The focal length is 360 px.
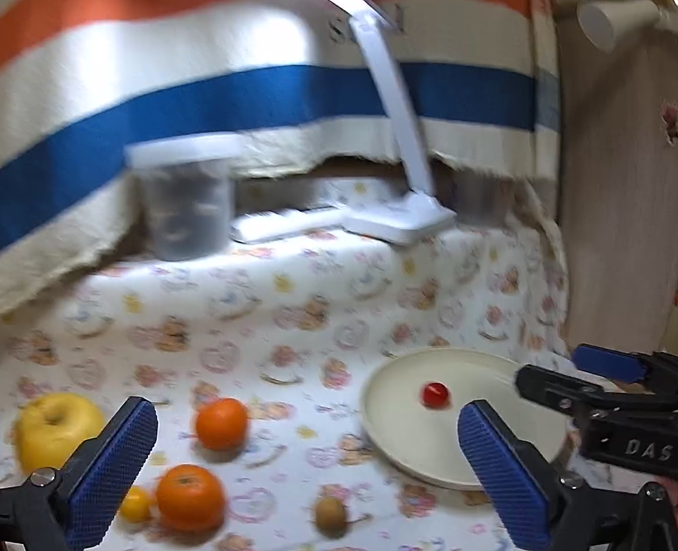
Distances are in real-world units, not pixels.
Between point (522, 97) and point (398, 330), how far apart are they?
11.49 inches

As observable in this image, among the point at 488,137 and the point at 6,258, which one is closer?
the point at 6,258

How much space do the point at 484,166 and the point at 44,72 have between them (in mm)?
416

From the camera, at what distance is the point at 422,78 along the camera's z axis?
323 millimetres

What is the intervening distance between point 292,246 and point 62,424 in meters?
0.248

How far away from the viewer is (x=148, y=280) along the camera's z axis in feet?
0.879

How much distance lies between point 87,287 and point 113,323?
0.040m

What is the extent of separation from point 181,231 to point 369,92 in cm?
26.9

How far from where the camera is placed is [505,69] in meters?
0.298

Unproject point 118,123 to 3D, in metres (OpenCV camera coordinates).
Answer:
(-0.184, -0.134, 0.244)

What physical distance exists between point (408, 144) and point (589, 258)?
290mm

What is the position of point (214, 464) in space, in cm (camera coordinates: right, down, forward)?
(-9.9, 15.3, 24.9)

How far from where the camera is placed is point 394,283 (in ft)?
1.200

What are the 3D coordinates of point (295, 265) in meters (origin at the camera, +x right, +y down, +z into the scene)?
(-0.038, -0.009, 0.318)

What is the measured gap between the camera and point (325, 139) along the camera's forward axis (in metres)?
0.393

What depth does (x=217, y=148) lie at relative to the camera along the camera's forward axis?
27.1 cm

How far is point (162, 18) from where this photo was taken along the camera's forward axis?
0.255 metres

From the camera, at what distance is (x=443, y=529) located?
19.3 cm

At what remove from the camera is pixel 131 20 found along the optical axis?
226 millimetres

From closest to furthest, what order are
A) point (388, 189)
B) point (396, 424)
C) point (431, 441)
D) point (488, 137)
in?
point (431, 441), point (396, 424), point (488, 137), point (388, 189)

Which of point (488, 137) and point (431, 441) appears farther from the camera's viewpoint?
point (488, 137)

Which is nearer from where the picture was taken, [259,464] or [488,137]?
[259,464]

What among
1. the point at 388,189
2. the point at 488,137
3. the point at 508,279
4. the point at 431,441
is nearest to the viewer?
the point at 431,441
